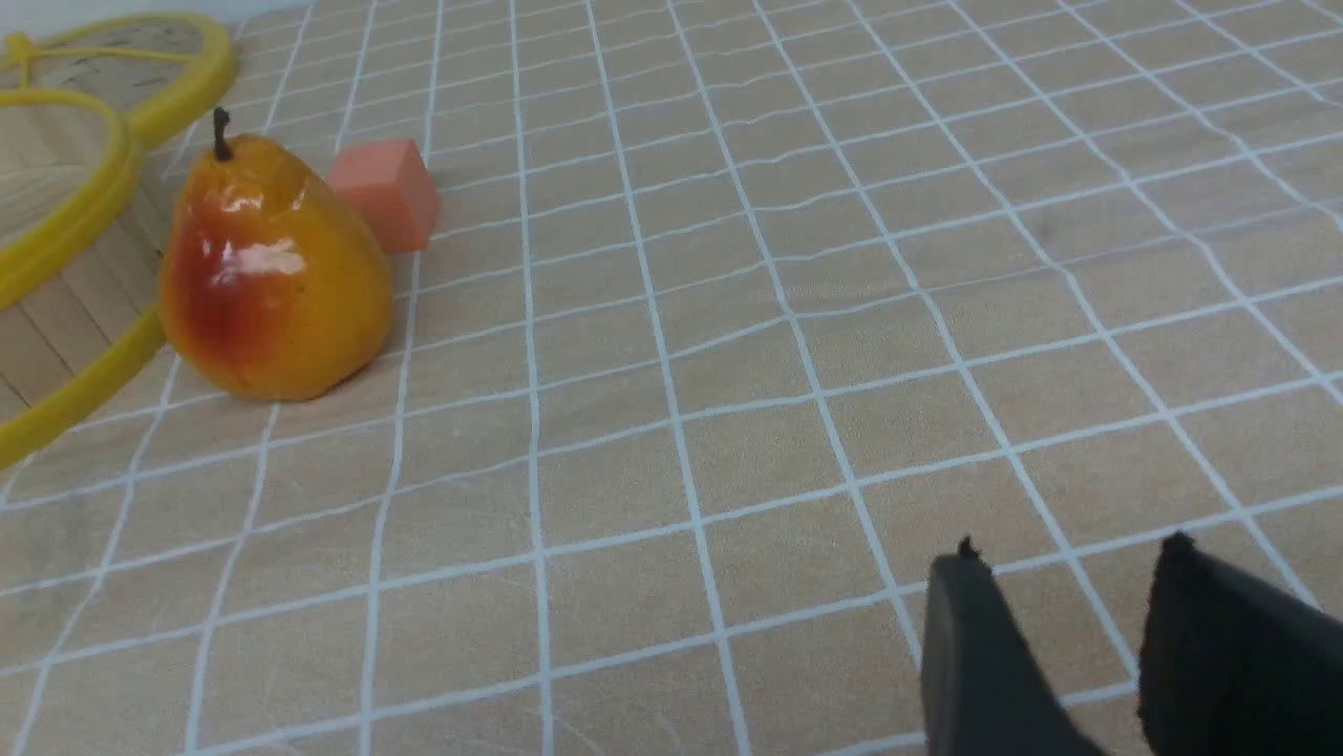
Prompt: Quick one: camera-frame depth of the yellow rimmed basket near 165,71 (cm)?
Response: About 57.1 centimeters

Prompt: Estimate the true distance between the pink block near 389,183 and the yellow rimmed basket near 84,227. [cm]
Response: About 11.2 centimeters

